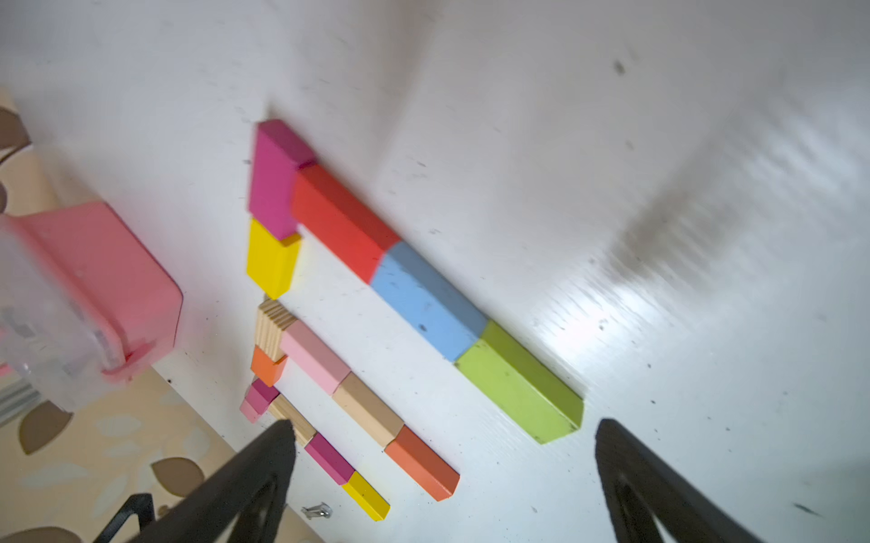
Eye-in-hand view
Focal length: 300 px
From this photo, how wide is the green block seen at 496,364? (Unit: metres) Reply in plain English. Best guess: 0.031m.
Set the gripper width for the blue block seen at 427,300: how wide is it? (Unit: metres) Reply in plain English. It's about 0.028m across.
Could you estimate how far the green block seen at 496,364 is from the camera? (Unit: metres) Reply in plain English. I'd say 0.144m.
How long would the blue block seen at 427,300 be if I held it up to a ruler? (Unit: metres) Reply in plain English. 0.058m, roughly.
